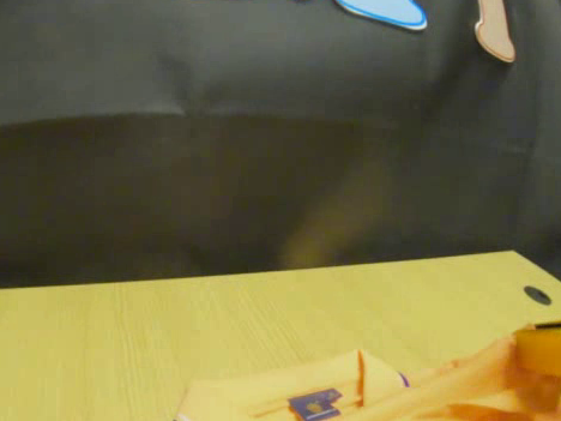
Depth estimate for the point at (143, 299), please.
347 millimeters.
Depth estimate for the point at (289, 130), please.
416 millimeters.
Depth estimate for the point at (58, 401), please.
200 millimeters.
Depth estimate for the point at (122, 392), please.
225 millimeters.
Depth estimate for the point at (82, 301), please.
323 millimeters.
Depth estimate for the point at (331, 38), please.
406 millimeters.
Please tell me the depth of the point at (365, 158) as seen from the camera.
467 millimeters.
